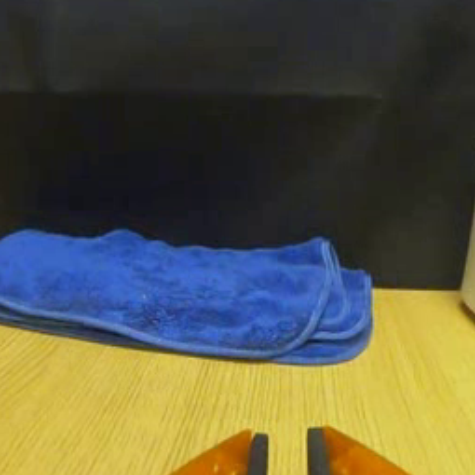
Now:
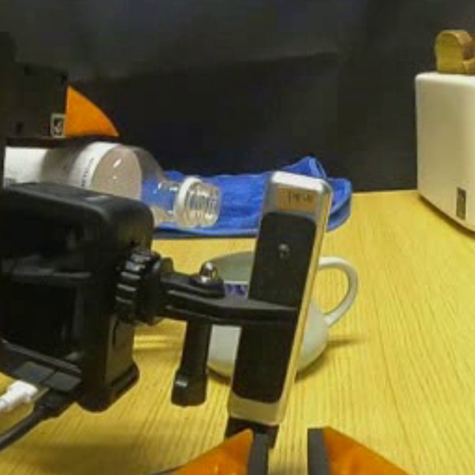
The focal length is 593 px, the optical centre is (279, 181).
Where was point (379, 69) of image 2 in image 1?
[427, 128]
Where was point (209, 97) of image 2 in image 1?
[190, 137]
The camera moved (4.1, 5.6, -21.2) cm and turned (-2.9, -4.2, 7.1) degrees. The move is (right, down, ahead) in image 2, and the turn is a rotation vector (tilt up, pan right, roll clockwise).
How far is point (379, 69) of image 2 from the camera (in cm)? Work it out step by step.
Same point in image 1: (427, 128)
Lens distortion: too large to triangulate
Depth ≈ 71.9 cm
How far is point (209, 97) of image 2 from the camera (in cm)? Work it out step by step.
Same point in image 1: (190, 137)
Lens distortion: too large to triangulate
Depth ≈ 72.9 cm
